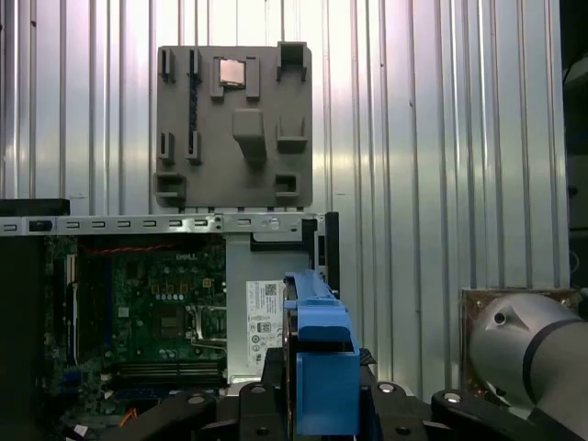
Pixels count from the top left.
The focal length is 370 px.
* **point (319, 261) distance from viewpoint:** 326 mm
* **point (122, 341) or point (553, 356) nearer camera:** Point (553, 356)
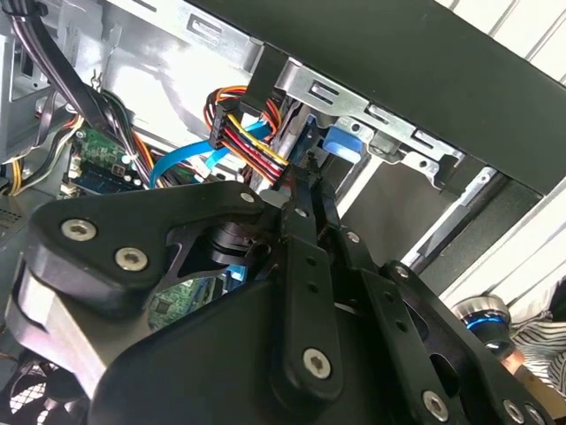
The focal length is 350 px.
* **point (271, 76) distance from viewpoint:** 128 mm
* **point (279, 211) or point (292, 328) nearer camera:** Point (292, 328)
